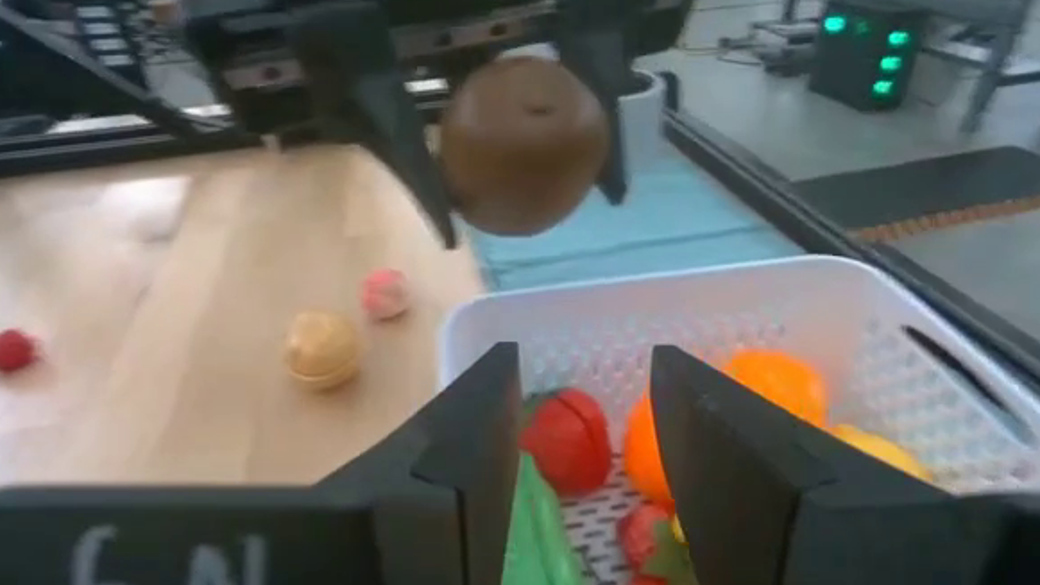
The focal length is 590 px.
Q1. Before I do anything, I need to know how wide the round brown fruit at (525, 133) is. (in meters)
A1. 0.049

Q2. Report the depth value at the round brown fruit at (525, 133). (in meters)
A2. 0.162

